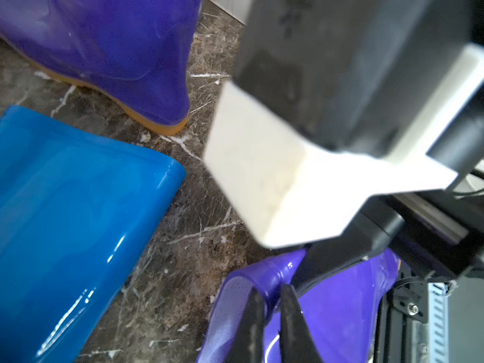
- Sideways move to line up with the purple rain boot at 114,47, please. Measure in millimeters.
- 131 millimeters left
- Estimate how far from the lens the purple rain boot at 114,47 is. Measure in millimeters.
- 171 millimeters
